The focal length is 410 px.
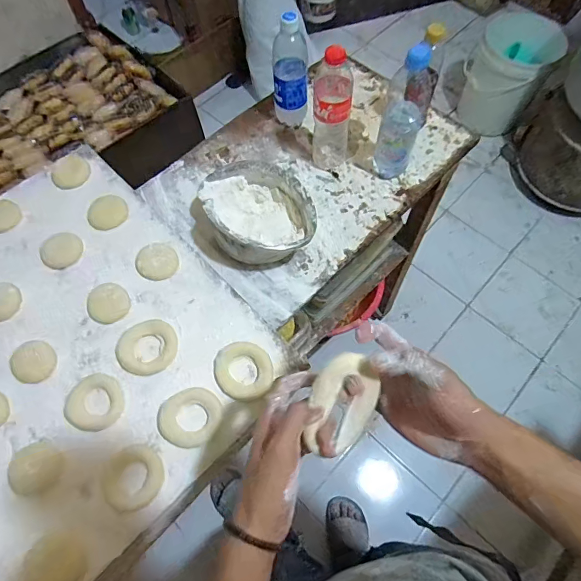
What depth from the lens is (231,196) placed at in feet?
2.397

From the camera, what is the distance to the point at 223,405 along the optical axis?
550 millimetres

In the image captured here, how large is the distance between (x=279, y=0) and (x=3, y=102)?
3.768ft

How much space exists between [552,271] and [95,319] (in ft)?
6.013

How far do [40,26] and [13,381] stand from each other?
133.4cm

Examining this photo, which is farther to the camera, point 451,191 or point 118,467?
point 451,191

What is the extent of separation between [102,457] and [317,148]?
643 mm

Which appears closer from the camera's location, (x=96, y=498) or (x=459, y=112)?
(x=96, y=498)

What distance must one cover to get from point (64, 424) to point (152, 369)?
0.132 meters

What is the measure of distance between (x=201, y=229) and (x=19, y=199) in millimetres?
307

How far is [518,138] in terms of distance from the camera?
1.859 meters

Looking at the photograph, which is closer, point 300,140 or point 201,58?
point 300,140

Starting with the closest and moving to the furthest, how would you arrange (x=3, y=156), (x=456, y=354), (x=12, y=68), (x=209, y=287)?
(x=209, y=287) → (x=3, y=156) → (x=12, y=68) → (x=456, y=354)

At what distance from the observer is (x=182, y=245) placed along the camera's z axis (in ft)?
2.176

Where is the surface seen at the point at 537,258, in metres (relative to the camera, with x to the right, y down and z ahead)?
(1.053, -0.134, 1.758)

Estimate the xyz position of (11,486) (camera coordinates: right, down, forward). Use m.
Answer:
(-0.348, 0.245, 0.515)

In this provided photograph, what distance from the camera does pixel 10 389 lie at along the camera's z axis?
1.871 ft

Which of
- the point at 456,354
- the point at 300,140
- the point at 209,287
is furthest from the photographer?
the point at 456,354

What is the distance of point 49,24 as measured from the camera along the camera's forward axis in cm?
136.5

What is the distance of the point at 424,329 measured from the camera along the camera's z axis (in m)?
2.024

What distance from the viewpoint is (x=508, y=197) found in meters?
1.842

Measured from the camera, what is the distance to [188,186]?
0.813m

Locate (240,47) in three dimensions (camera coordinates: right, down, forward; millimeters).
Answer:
(-263, -1273, 2163)
